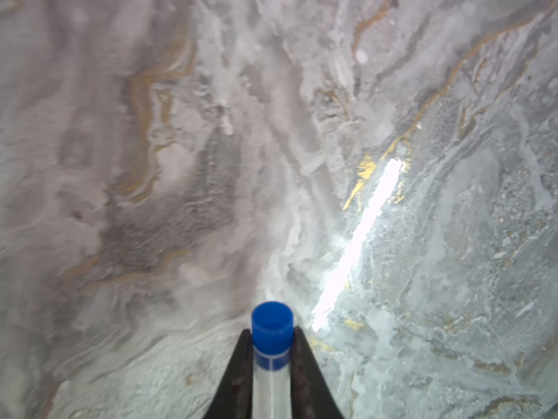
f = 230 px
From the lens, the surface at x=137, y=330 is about 0.130 m away.
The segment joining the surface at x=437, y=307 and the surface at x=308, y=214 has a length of 0.090 m.
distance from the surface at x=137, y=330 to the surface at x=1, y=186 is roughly 0.093 m
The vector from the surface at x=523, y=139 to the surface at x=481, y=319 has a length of 0.092 m.
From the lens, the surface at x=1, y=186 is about 0.107 m away.
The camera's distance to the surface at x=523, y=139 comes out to 0.112 m.
